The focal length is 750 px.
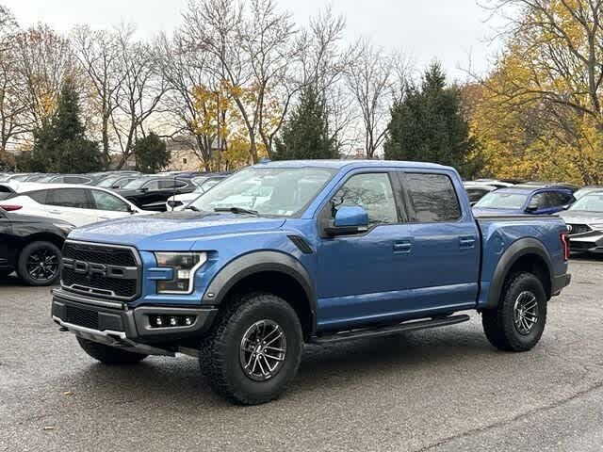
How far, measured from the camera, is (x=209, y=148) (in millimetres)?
57062

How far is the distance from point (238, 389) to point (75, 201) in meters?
10.3

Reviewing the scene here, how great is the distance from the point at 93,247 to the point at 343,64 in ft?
150

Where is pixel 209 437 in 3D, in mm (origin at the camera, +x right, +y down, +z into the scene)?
(-598, 1378, 4859)

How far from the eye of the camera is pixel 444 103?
36.0 meters

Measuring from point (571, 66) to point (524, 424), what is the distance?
3210 cm

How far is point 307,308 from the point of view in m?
5.97

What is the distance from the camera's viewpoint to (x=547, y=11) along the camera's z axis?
105 feet

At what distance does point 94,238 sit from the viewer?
5.63m

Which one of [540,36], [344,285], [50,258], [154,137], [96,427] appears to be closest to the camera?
[96,427]

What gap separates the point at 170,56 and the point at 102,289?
160 ft

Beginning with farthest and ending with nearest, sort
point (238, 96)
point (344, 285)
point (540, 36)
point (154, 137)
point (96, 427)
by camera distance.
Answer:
1. point (154, 137)
2. point (238, 96)
3. point (540, 36)
4. point (344, 285)
5. point (96, 427)

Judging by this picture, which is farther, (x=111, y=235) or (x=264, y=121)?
(x=264, y=121)

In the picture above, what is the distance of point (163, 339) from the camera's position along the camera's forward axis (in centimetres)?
524

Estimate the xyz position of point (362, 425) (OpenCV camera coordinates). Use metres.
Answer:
(0.42, 1.39, 5.19)

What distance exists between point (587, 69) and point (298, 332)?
103 ft

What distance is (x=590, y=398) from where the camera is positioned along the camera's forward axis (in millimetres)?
6023

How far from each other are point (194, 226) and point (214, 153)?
181 feet

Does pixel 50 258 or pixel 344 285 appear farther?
pixel 50 258

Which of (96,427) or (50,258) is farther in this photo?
(50,258)

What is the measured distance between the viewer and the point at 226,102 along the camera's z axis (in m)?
45.7

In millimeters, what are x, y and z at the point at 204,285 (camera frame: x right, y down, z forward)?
(-682, 423, 5270)

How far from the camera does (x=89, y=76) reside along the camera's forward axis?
57688 millimetres
